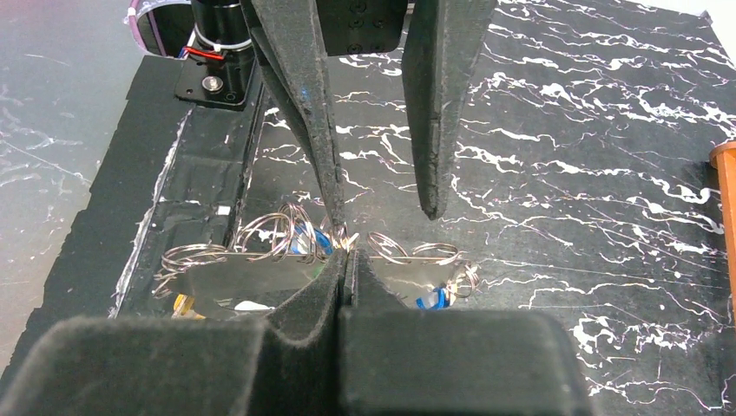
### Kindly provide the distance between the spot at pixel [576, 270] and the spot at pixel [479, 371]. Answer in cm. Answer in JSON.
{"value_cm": 39.4}

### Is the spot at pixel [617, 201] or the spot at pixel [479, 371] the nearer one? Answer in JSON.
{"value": "spot at pixel [479, 371]"}

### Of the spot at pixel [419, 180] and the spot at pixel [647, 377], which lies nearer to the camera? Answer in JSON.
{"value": "spot at pixel [419, 180]"}

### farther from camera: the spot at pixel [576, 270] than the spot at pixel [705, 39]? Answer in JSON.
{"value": false}

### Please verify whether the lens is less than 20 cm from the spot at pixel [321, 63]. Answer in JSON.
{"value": true}

